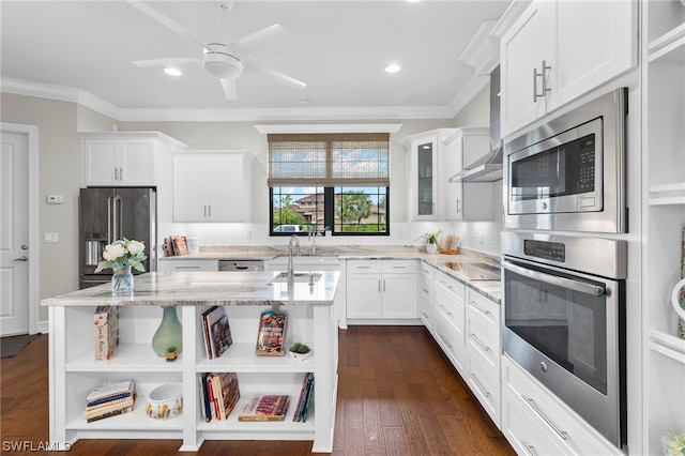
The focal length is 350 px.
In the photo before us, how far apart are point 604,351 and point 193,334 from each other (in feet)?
6.21

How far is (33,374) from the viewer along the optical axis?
3000 mm

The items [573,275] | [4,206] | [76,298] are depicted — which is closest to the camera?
[573,275]

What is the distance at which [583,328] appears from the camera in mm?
1251

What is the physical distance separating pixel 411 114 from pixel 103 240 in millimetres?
4174

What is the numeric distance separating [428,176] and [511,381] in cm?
288

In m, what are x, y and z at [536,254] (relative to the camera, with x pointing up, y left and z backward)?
(-0.11, -0.84, -1.52)

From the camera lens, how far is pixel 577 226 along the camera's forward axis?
1.25 meters

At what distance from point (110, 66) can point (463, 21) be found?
3.38 metres

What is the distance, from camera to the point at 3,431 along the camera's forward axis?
217 centimetres

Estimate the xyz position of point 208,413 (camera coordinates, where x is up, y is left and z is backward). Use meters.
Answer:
(-1.07, 0.77, -2.03)

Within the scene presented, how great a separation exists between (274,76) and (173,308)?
181 cm

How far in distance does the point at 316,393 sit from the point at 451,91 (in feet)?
12.1

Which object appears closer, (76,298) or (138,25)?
(76,298)

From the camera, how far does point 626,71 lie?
1.04m

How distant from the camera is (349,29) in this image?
9.35 feet

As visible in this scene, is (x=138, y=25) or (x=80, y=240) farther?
(x=80, y=240)

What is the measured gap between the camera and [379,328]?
14.0ft

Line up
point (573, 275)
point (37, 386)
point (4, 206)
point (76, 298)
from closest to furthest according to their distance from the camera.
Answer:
1. point (573, 275)
2. point (76, 298)
3. point (37, 386)
4. point (4, 206)

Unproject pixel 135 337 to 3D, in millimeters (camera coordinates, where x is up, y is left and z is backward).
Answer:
(-717, 1354, -2309)

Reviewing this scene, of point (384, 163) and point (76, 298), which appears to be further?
point (384, 163)

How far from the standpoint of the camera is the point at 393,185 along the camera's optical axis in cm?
494

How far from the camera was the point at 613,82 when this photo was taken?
43.7 inches
